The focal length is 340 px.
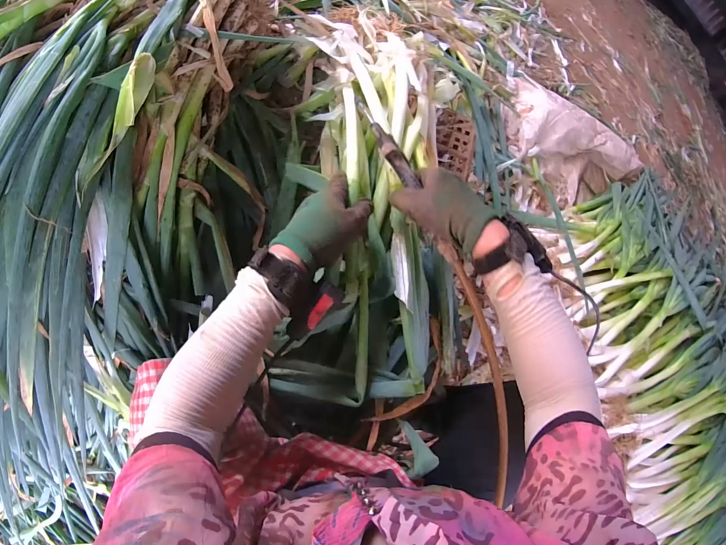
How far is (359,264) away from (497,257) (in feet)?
0.522

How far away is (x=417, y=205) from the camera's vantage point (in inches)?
14.00

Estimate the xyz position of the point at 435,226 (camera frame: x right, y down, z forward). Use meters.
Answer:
(0.077, -0.048, 0.353)

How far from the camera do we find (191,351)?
0.263 metres

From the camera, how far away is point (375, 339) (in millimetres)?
468

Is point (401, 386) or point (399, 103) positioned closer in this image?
point (401, 386)

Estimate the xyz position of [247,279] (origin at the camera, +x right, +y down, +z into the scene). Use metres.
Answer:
(-0.104, 0.006, 0.294)

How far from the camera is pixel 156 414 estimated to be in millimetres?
234

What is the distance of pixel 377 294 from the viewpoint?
1.468 feet

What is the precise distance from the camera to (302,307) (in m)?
0.330

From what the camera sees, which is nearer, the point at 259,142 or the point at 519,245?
the point at 519,245

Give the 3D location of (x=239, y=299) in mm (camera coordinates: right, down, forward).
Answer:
(-109, 24, 288)

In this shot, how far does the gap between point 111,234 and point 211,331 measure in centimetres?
19.9

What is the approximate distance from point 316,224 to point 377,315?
0.191 meters

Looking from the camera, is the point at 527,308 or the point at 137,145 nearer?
the point at 527,308

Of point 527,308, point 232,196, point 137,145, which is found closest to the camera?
point 527,308

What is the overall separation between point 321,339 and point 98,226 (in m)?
0.352

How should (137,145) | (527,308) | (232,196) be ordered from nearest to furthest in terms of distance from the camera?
1. (527,308)
2. (137,145)
3. (232,196)

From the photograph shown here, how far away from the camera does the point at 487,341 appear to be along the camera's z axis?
1.175ft

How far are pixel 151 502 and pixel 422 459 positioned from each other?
0.315 m

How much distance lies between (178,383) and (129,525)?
0.136 meters

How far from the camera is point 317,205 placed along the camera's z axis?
1.141ft

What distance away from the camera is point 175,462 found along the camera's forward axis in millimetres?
187
